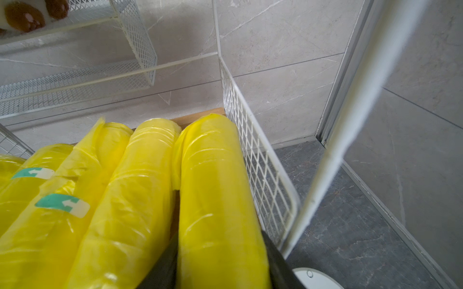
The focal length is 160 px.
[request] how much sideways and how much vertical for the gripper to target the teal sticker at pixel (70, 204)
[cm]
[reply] left: 10.5, up: 0.5
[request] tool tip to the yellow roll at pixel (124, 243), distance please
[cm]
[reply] 5.3
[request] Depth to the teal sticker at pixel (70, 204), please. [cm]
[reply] 11.0
